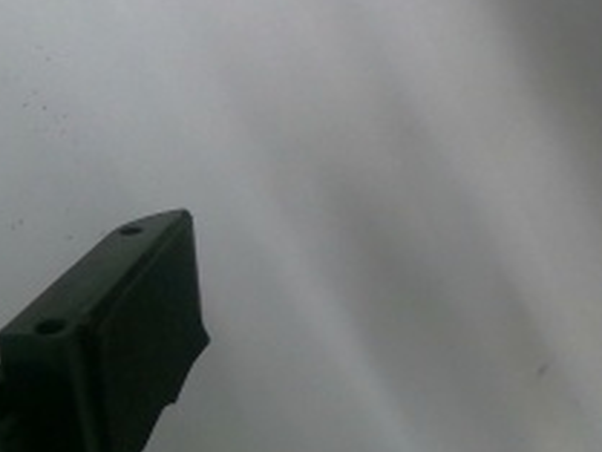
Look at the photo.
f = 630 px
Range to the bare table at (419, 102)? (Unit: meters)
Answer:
Close to 0.143 m.
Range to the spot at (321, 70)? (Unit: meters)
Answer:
Close to 0.144 m.
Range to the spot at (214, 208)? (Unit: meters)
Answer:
Close to 0.153 m.
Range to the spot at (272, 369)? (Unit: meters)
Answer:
Close to 0.161 m.
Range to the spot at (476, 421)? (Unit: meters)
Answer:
Close to 0.160 m.
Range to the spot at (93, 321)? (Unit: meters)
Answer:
Close to 0.074 m.
